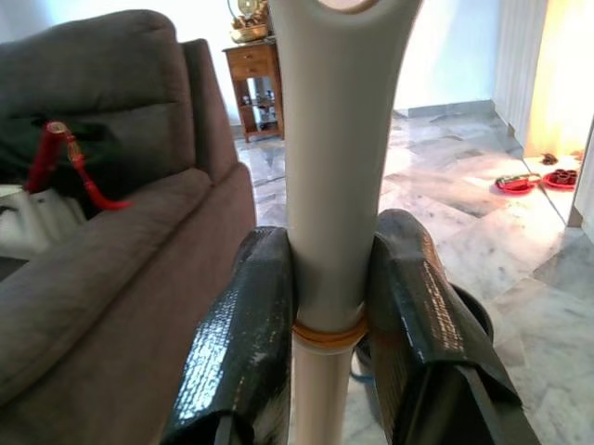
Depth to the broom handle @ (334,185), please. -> Estimated at 0.073 m.
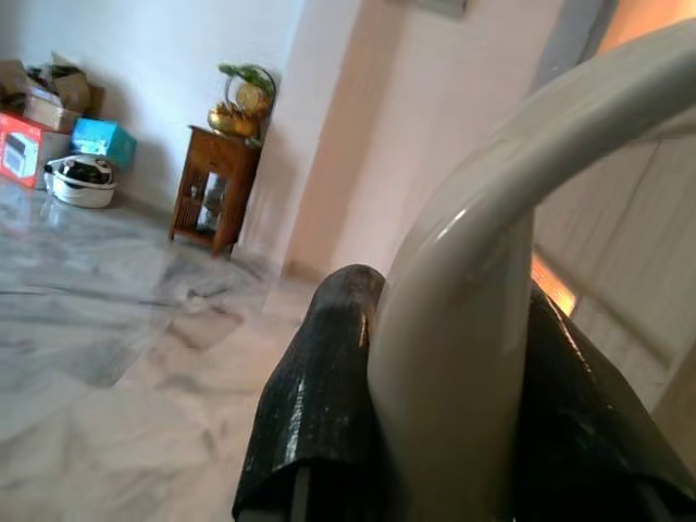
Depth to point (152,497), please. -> Estimated at 0.936 m.
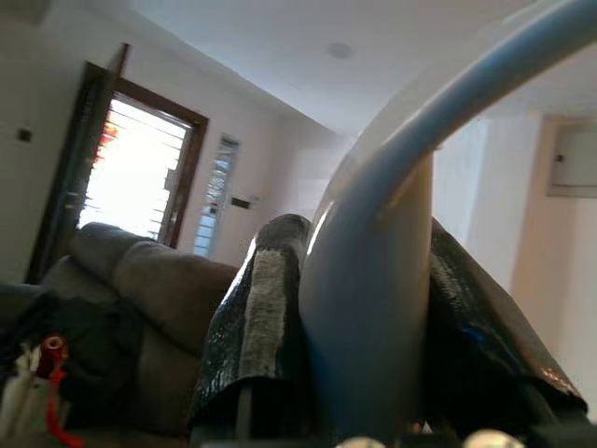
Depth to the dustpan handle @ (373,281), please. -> Estimated at 0.055 m.
